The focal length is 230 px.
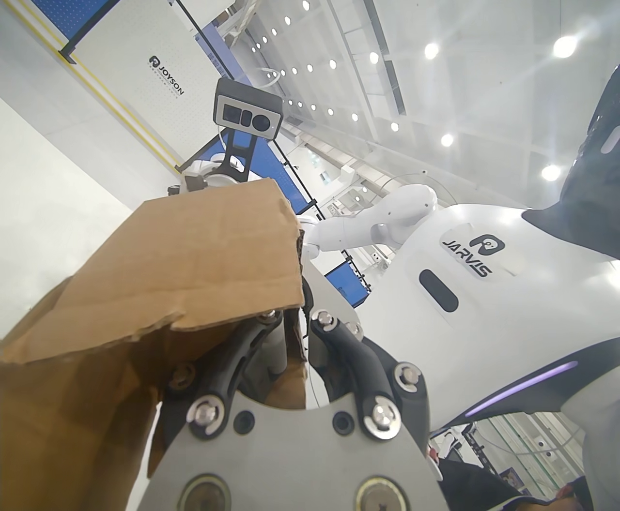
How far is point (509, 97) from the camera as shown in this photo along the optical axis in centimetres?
308.9

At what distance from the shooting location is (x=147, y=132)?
238.8 cm

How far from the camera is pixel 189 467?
1.92 inches

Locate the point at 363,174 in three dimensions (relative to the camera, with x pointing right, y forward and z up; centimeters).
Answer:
(190.6, 658.7, 242.5)

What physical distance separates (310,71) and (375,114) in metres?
2.265

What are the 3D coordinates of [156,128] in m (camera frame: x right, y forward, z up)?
(-1.499, 2.394, 1.398)

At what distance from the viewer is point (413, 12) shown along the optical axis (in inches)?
128.70

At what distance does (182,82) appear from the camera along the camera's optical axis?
2.194 meters

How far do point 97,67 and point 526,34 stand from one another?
4.798m

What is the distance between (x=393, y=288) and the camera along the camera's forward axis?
36.6 centimetres

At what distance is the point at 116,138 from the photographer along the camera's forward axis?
1.952m

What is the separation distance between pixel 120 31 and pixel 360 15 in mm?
4201

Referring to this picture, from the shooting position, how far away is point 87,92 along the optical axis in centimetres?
191.3

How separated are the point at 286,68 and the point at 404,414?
8.289 m

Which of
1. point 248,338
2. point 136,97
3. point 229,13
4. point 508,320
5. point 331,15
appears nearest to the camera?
point 248,338

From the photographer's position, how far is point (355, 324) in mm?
91

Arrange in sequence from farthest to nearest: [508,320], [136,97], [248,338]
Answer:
[136,97]
[508,320]
[248,338]

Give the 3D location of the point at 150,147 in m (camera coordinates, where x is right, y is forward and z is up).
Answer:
(-1.539, 2.376, 1.188)

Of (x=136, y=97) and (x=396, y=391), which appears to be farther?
(x=136, y=97)

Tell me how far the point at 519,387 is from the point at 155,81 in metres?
3.122

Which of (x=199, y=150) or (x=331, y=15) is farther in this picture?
(x=331, y=15)

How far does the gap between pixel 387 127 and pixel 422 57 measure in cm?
173.3

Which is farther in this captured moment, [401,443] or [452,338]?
[452,338]
